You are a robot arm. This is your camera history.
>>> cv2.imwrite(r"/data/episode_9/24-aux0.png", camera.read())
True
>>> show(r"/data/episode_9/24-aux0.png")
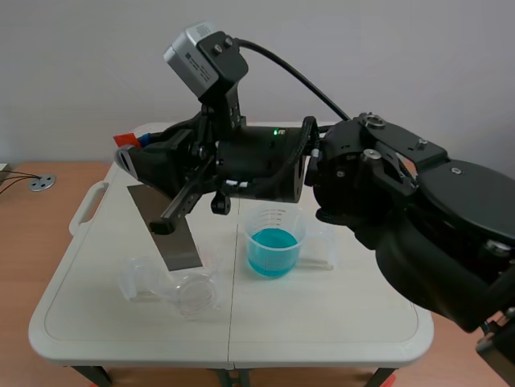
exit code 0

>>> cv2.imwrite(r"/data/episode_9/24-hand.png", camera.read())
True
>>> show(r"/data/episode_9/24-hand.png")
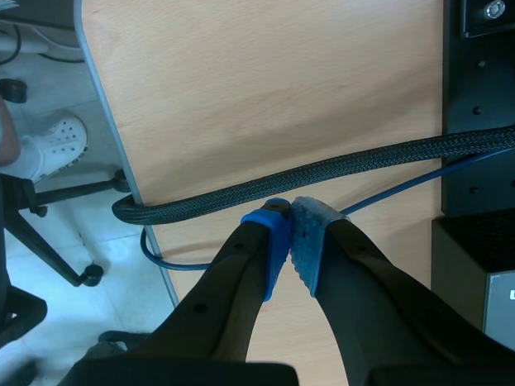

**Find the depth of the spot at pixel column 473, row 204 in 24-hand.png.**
246 millimetres

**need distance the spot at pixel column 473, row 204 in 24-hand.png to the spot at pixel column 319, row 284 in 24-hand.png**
200 millimetres

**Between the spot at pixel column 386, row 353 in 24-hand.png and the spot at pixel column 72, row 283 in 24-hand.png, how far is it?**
1231 millimetres

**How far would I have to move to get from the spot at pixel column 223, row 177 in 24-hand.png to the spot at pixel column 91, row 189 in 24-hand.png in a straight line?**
877 millimetres

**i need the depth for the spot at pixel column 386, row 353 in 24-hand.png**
72 millimetres

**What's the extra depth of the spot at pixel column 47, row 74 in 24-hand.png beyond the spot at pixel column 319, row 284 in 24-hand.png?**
840 millimetres

